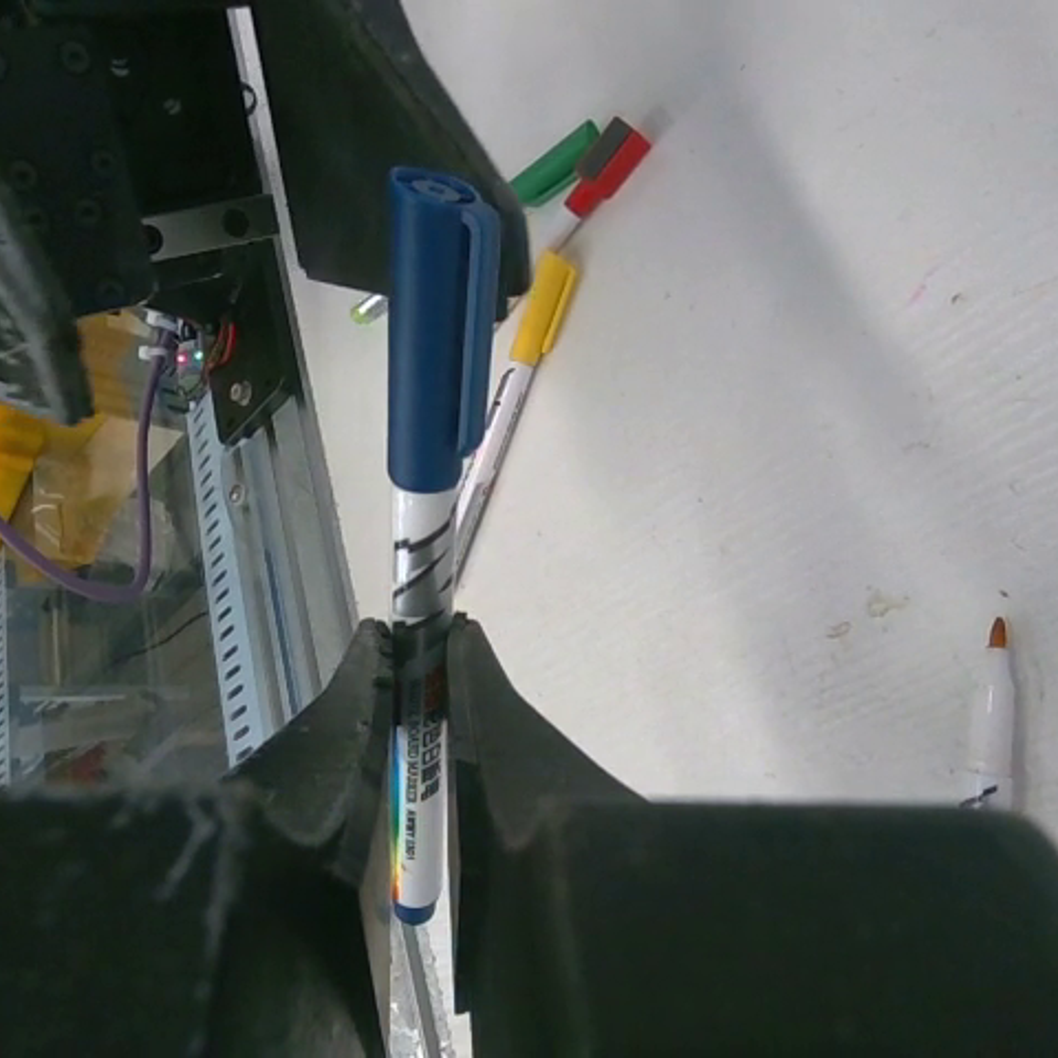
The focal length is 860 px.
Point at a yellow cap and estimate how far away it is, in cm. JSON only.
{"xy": [554, 281], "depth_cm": 31.2}
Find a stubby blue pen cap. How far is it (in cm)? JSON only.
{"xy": [441, 221], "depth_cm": 10.2}
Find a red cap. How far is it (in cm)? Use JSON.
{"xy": [618, 153], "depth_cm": 29.5}
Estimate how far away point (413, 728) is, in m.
0.128
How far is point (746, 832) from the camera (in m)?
0.034
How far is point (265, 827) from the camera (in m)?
0.036
